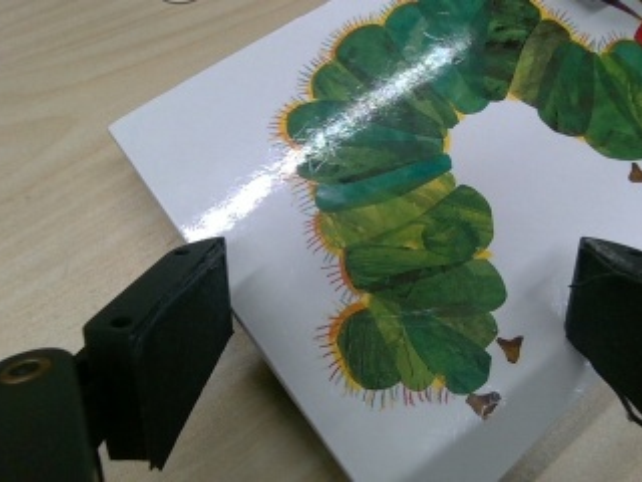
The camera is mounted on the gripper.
<question>What's the depth to point (x=326, y=336)? Reply in plain English.</question>
<answer>The image puts point (x=326, y=336) at a depth of 0.092 meters.</answer>
<question>how far away is point (x=440, y=181) from the camera in this shot
Reply in plain English.</question>
<answer>Point (x=440, y=181) has a depth from the camera of 0.104 meters.</answer>
<question>closest to cam between point (x=143, y=396) and point (x=155, y=185)? Reply in plain English.</question>
<answer>From the camera's viewpoint, the closer of point (x=143, y=396) and point (x=155, y=185) is point (x=143, y=396).</answer>
<question>distance camera point (x=434, y=390)
Reply in plain English.</question>
<answer>The depth of point (x=434, y=390) is 0.087 meters.</answer>
<question>how far past point (x=598, y=370) is point (x=291, y=97), depth-wise
Reply in plain English.</question>
<answer>Relative to point (x=598, y=370), point (x=291, y=97) is further back by 0.038 meters.</answer>
<question>Please give distance of point (x=155, y=185) from point (x=326, y=336). Reply in plain English.</question>
<answer>Point (x=326, y=336) lies at a distance from point (x=155, y=185) of about 0.055 meters.</answer>
<question>Measure point (x=434, y=390) to point (x=598, y=370), straight line. Reply in plain English.</question>
<answer>The vector from point (x=434, y=390) to point (x=598, y=370) has a length of 0.032 meters.</answer>
